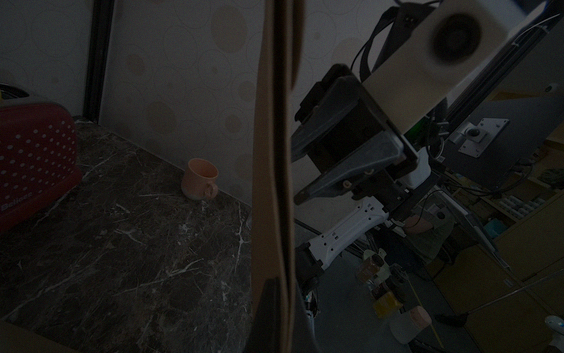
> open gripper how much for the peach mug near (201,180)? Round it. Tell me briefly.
About 10 centimeters, judging by the image.
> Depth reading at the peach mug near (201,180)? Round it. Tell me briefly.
That's 56 centimeters.
